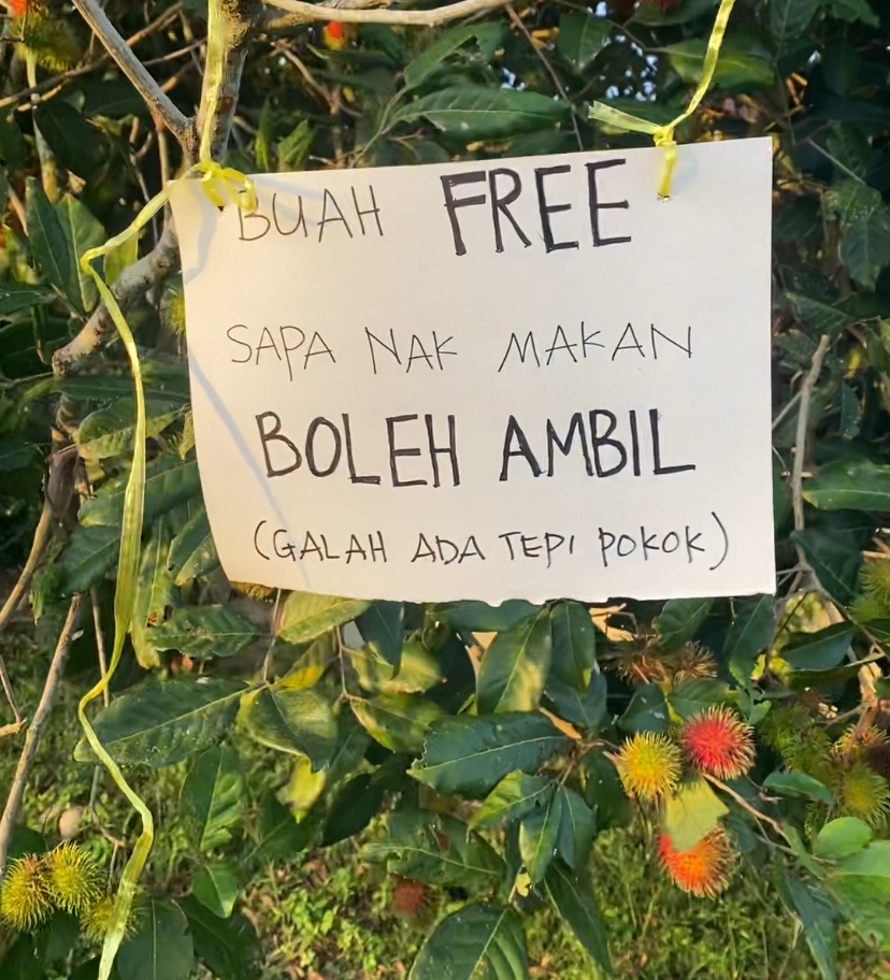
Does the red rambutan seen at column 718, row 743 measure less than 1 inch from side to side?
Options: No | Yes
No
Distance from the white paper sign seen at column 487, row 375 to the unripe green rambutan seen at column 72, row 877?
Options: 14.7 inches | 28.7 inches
14.7 inches
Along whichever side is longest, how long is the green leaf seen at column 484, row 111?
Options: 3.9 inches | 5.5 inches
3.9 inches
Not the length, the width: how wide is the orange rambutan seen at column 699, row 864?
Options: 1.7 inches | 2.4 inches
1.7 inches
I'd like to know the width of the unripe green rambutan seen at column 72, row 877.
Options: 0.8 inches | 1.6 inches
1.6 inches
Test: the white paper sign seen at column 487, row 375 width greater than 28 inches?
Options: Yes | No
No
